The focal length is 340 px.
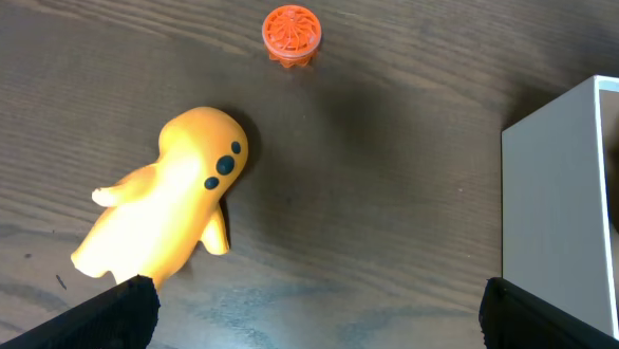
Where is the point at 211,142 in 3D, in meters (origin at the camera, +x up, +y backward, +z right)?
(0.021, -0.229, -0.065)

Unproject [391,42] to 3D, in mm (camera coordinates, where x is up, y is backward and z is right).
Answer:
(127, -328, 79)

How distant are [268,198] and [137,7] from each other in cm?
22.2

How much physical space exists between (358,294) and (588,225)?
159 mm

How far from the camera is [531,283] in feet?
0.805

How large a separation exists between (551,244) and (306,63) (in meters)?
0.241

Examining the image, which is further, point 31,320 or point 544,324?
point 31,320

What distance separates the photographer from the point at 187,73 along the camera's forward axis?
30.9cm

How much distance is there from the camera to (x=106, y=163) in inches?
11.22

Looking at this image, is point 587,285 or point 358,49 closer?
point 587,285

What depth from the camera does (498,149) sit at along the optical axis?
307 millimetres

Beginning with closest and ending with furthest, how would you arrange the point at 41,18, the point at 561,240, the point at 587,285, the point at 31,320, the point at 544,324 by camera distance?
the point at 544,324, the point at 587,285, the point at 561,240, the point at 31,320, the point at 41,18

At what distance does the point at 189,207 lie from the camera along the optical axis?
228 millimetres

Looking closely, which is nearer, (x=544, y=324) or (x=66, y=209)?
(x=544, y=324)

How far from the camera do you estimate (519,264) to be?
26.3 cm

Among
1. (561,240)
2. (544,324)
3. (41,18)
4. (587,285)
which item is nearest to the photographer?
(544,324)

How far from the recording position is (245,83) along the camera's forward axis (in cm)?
31.0

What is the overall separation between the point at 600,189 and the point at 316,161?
19.3cm

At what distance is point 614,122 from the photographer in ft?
0.843

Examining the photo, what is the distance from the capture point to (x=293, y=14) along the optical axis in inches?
11.82

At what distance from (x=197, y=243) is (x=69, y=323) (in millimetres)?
186

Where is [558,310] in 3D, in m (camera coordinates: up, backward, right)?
(-0.029, -0.071, 0.053)
